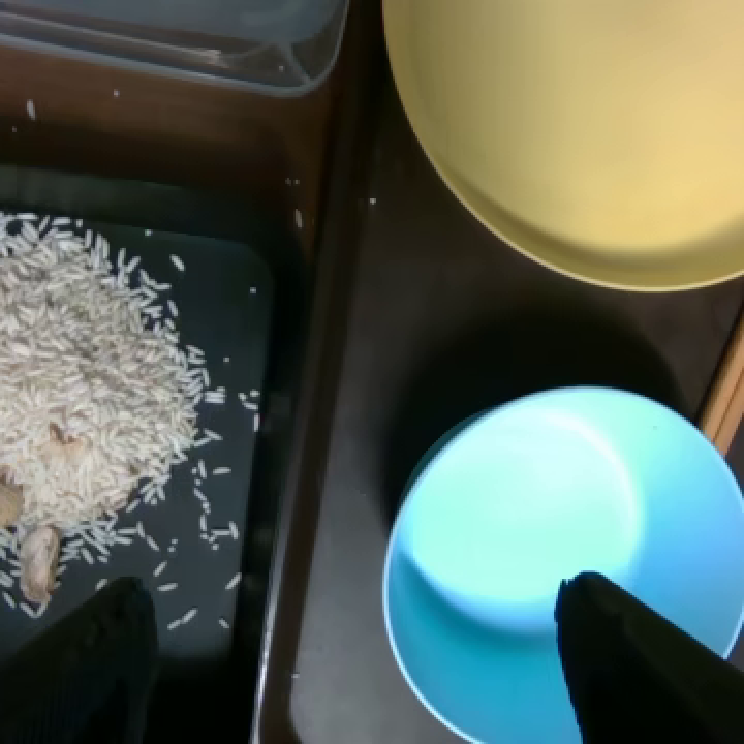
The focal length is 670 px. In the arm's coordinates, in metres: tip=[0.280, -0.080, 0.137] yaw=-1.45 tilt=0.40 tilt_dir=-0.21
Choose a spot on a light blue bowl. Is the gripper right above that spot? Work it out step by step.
Light blue bowl: pixel (575, 484)
Where the gripper would land: (293, 436)
Gap right in the picture ≈ 0.105 m
Gap up in the picture ≈ -0.019 m
Picture right, in the arm's axes = (cos(yaw), sin(yaw)) = (cos(-1.45), sin(-1.45)) = (0.121, -0.993)
Picture up, in the arm's axes = (-sin(yaw), cos(yaw)) = (0.993, 0.121)
Move = gap right × picture right + gap up × picture up = 0.105 × (0.121, -0.993) + (-0.019) × (0.993, 0.121) = (-0.006, -0.107) m
Goal = tip + move = (0.280, -0.080) + (-0.006, -0.107) = (0.274, -0.187) m
Length of the move = √((-0.006)² + (-0.107)²) = 0.107 m
Lined up (within 0.02 m)? 0.107 ≥ 0.02, so no
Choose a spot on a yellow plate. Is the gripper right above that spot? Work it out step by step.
Yellow plate: pixel (652, 131)
Where the gripper would land: (293, 436)
Gap right in the picture ≈ 0.128 m
Gap up in the picture ≈ 0.110 m
Picture right, in the arm's axes = (cos(yaw), sin(yaw)) = (cos(-1.45), sin(-1.45)) = (0.121, -0.993)
Picture up, in the arm's axes = (-sin(yaw), cos(yaw)) = (0.993, 0.121)
Move = gap right × picture right + gap up × picture up = 0.128 × (0.121, -0.993) + 0.110 × (0.993, 0.121) = (0.125, -0.114) m
Goal = tip + move = (0.280, -0.080) + (0.125, -0.114) = (0.405, -0.194) m
Length of the move = √(0.125² + (-0.114)²) = 0.169 m
Lined up (within 0.02 m)? 0.169 ≥ 0.02, so no
